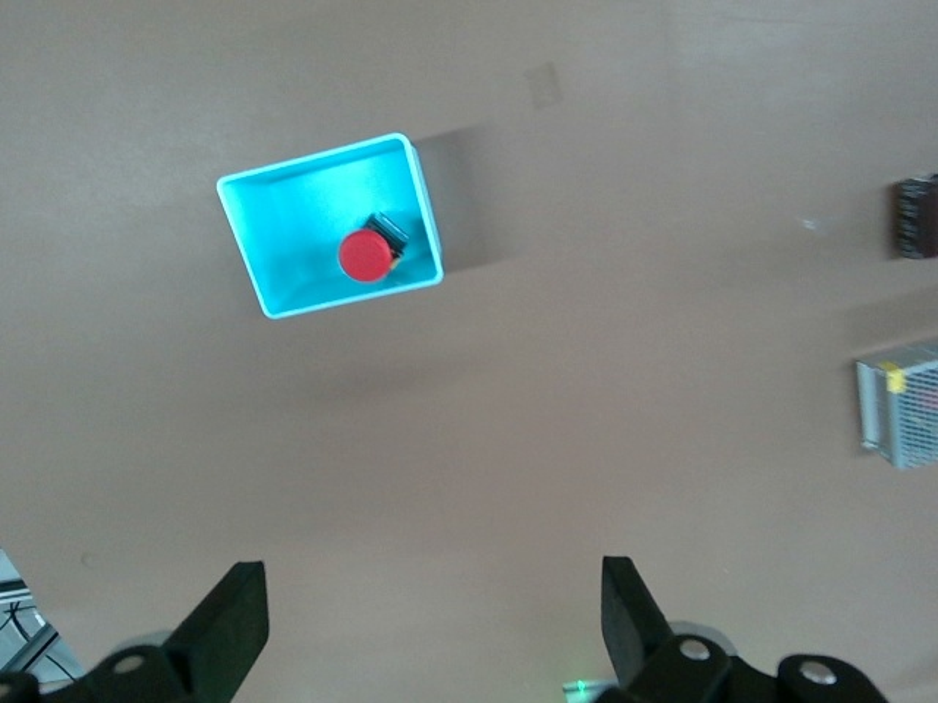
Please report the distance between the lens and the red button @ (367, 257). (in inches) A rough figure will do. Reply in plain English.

From the viewpoint of this photo, the red button @ (367, 257) is 16 inches away.

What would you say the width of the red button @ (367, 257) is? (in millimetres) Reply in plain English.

In reality, the red button @ (367, 257) is 39 millimetres wide.

